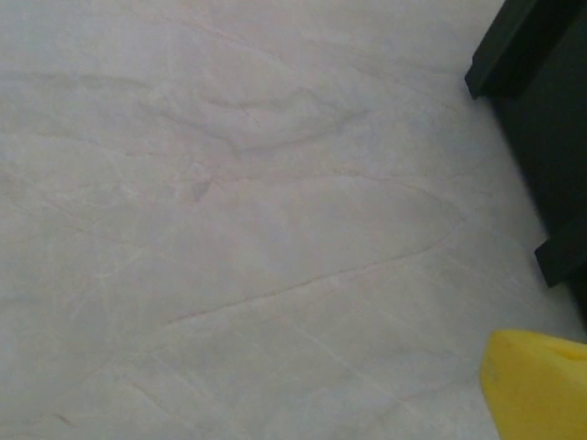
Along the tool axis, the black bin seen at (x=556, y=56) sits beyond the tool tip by 10.8 cm.
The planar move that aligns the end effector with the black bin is 11.7 cm right and 3.3 cm up.
